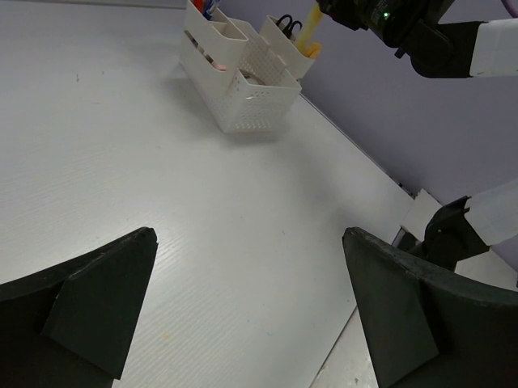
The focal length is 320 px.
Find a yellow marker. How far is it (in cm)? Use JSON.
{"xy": [316, 15], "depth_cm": 51.0}
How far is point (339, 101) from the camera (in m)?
0.773
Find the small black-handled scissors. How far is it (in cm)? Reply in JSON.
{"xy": [286, 30], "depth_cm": 57.6}
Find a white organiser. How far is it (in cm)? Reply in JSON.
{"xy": [244, 105], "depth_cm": 50.4}
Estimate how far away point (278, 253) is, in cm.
42.7
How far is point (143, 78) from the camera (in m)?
0.526
